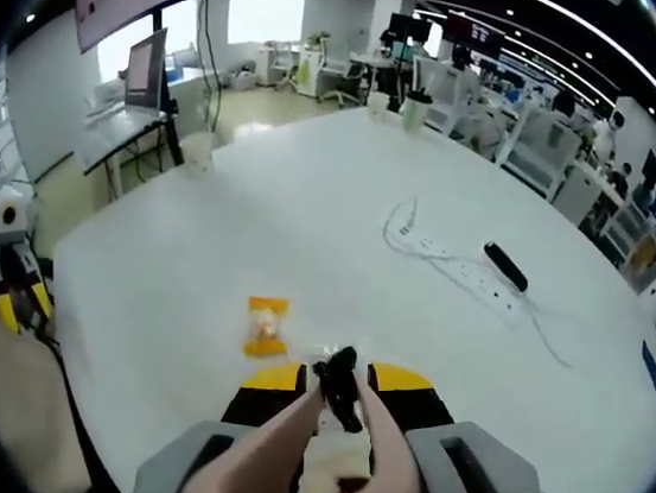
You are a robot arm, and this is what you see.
How much distance lies between the packet at (267, 323) and the worktop at (310, 214), point to point?
21.4 cm

Let me check the distance from point (263, 349) to point (485, 143).
237.6 cm

the packet at (267, 323) further than 60 cm from cam
No

How far is point (228, 209) to point (396, 379)?
41.1 cm

Quick one: depth of the worktop at (310, 214)?
42.9 cm

Need to know if point (228, 209) is further from the camera than point (152, 321).
Yes

Point (263, 349) — depth?
26.0 cm

